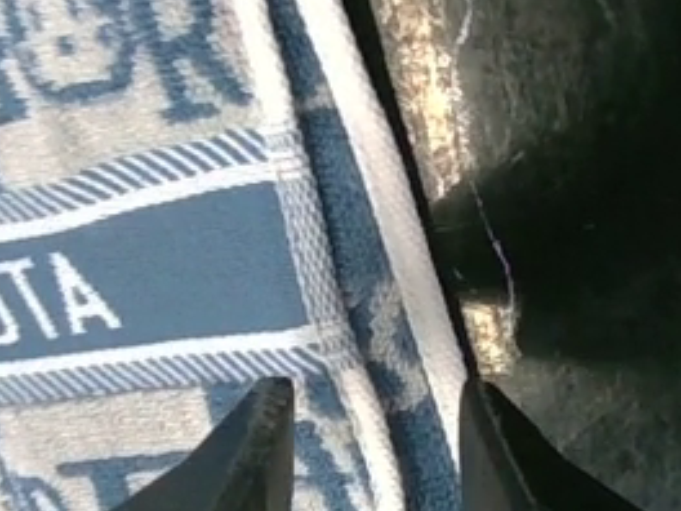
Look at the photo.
Prompt: Which has the larger depth value, the point at x=677, y=303 or the point at x=122, y=365?
Response: the point at x=122, y=365

Prompt: What's the depth of the point at x=197, y=277 in this frame?
Response: about 0.172 meters

Prompt: Tell me how far into the scene the point at x=630, y=347 sits, measured from the camera.
Response: about 0.150 meters

Prompt: Is the point at x=264, y=220 nearer than 0.4 meters to the camera or not?
Response: yes

Prompt: Please tell me the depth of the point at x=68, y=197 as seen from the camera.
Response: about 0.176 meters

